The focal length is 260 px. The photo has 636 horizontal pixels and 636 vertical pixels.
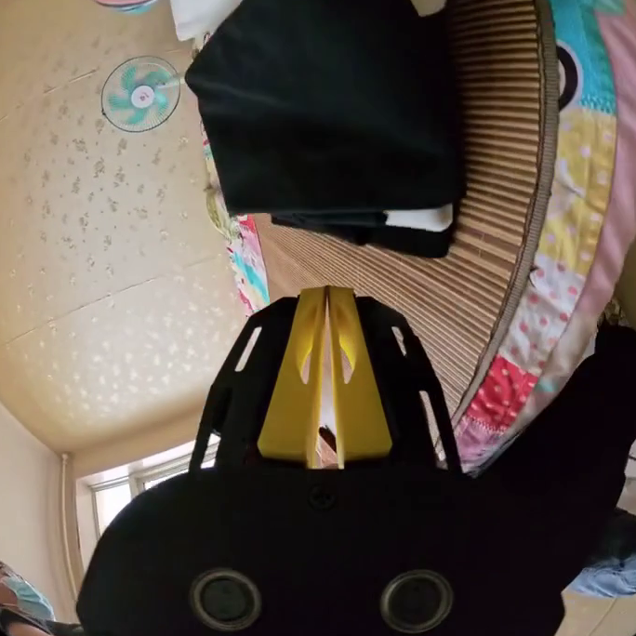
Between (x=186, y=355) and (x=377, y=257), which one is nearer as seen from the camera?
(x=377, y=257)

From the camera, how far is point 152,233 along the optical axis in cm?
119.2

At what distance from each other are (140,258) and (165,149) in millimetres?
603

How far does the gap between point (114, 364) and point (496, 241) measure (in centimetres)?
214.8

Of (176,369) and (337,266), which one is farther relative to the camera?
(176,369)

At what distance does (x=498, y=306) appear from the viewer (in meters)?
0.187

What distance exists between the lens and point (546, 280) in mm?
144

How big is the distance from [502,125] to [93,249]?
1623 mm

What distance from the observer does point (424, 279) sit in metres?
0.259

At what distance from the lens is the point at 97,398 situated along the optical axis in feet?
5.283

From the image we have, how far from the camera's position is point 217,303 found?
1710 millimetres

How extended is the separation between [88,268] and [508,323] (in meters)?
1.691

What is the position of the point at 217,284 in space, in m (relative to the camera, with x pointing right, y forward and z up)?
(-0.662, 1.627, 0.208)

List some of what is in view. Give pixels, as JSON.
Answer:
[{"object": "folded black garment", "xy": [322, 92]}, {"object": "window", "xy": [126, 483]}, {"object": "fan", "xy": [140, 94]}, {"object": "black pants", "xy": [591, 408]}]

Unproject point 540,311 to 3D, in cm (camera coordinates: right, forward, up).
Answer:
(17.0, 15.7, 0.1)

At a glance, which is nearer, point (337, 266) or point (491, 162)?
point (491, 162)

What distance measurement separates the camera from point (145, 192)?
1043mm

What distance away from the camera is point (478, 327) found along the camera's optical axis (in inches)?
8.39
